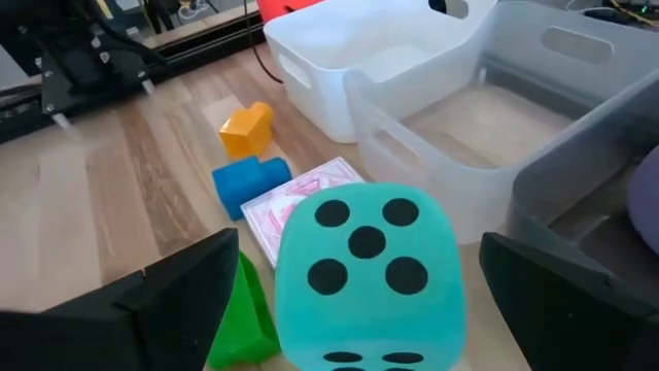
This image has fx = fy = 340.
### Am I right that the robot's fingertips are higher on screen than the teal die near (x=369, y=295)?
Yes.

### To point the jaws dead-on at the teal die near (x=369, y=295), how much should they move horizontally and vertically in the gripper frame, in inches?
Move 0.2 in right and 1.2 in down.

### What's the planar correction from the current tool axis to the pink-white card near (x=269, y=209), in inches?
Go 2.2 in left and 1.9 in down.

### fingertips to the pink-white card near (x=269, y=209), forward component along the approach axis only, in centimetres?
About 13.3 cm.

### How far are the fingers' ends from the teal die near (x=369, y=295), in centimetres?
Around 3.3 cm, I'd say.

